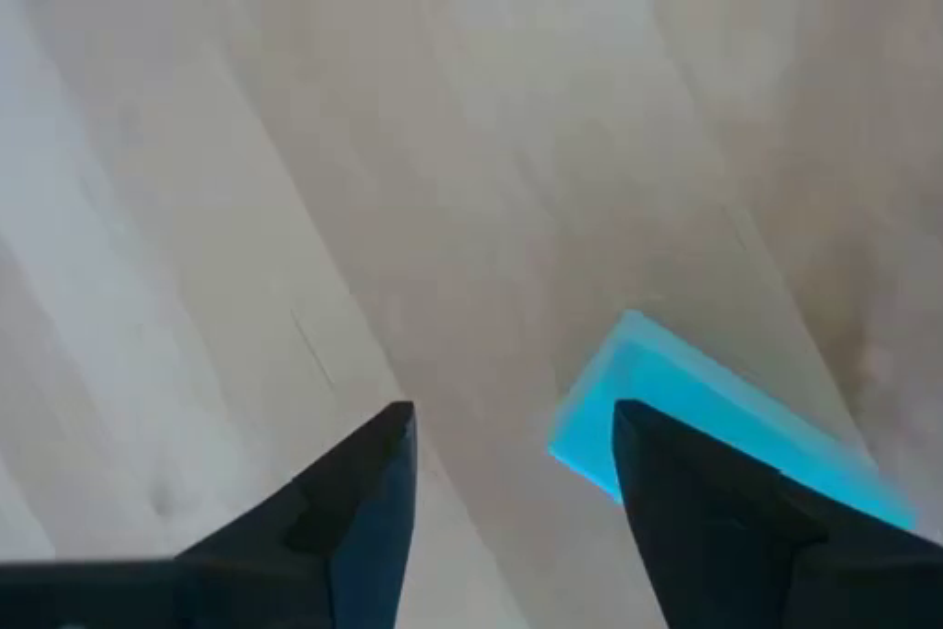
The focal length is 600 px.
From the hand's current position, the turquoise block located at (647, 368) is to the right.
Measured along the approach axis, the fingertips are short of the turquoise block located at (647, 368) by 1.2 centimetres.
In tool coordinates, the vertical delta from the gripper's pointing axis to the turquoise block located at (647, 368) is 0.8 centimetres up.
